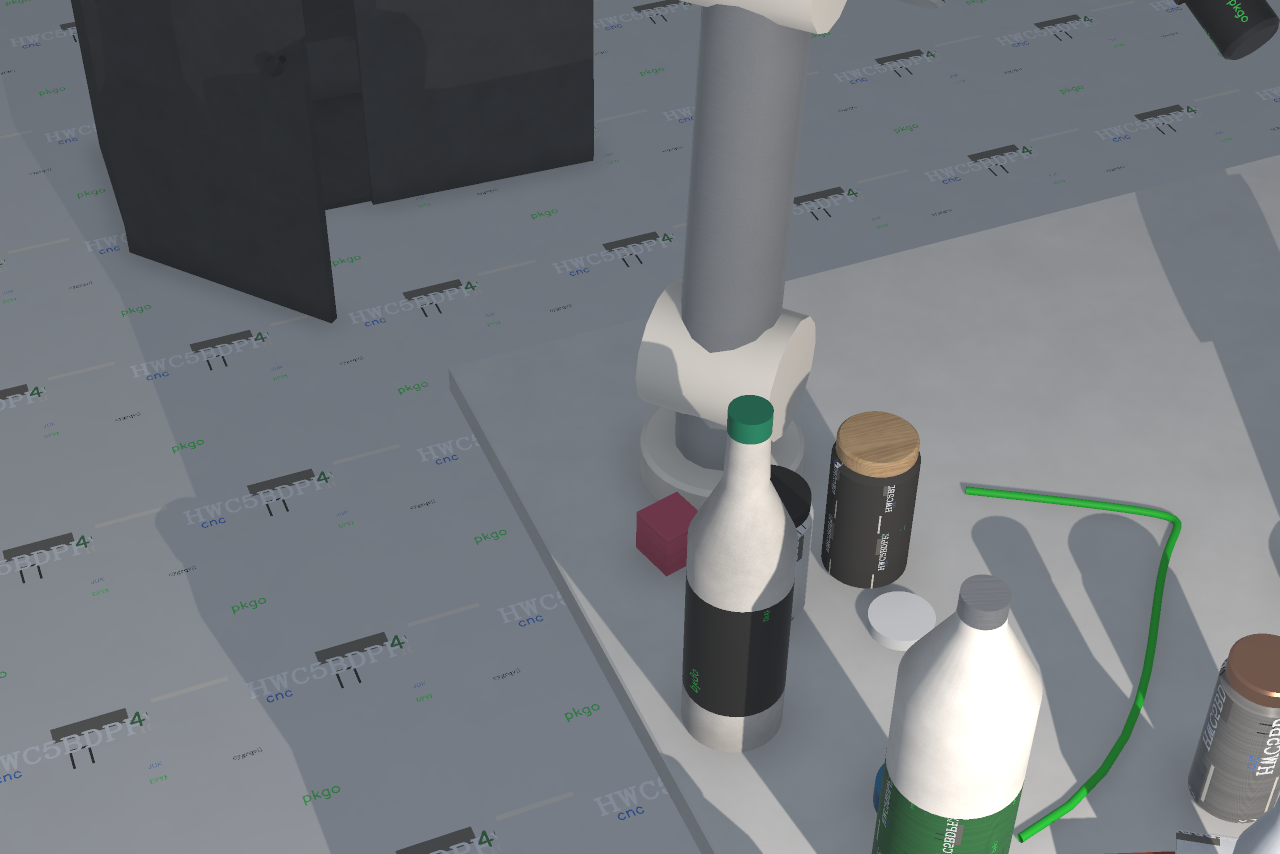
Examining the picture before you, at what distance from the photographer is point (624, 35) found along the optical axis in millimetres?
3500

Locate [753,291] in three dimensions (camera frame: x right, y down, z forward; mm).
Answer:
(87, -104, 1551)

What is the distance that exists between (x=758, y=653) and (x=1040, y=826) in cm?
23.6

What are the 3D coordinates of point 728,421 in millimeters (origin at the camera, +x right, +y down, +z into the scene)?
(58, -4, 1317)

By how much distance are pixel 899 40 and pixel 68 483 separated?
164.5 cm

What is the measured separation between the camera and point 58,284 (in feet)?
9.707

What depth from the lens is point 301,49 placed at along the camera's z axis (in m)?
2.598

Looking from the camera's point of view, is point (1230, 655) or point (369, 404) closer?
point (1230, 655)

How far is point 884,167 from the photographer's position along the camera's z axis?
3.208m

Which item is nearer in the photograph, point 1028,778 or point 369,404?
point 1028,778

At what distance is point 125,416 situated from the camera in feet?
8.999

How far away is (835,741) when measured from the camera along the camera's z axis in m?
1.496

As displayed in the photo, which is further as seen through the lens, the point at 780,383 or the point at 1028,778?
the point at 780,383

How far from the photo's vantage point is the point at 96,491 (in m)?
2.632

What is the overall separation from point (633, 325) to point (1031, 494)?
15.88 inches

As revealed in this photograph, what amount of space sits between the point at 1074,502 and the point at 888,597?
20.3 centimetres

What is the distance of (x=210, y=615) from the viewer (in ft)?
8.106

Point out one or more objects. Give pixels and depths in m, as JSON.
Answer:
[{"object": "cube", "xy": [665, 532], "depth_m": 1.600}]
